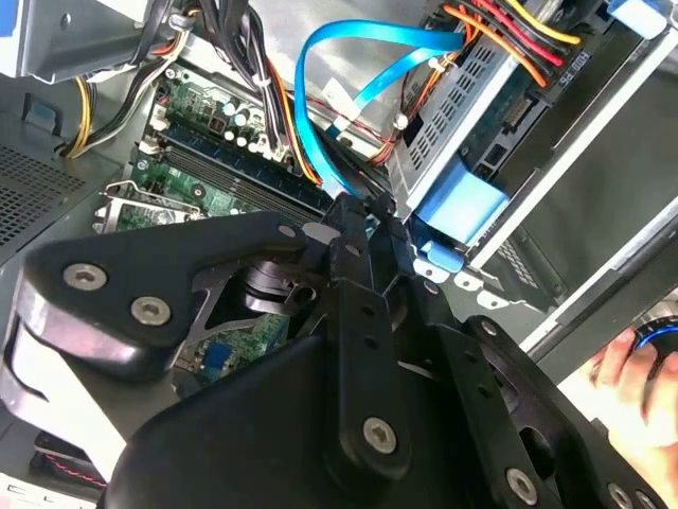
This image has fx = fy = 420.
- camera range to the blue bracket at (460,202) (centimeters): 16.6
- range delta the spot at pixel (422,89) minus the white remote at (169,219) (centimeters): Not in frame.
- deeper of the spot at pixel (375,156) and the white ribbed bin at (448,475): White ribbed bin not visible.
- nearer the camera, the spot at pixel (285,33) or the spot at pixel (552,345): spot at pixel (552,345)
